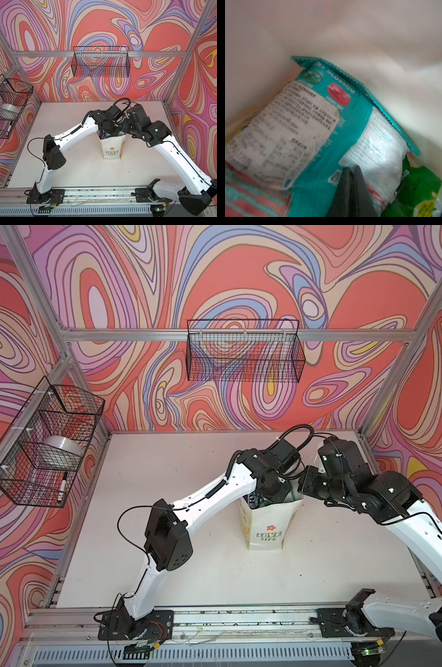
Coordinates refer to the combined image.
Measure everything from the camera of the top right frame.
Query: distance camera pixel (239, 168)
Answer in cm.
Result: 7.5 centimetres
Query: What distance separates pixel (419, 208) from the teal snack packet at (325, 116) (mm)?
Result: 107 millimetres
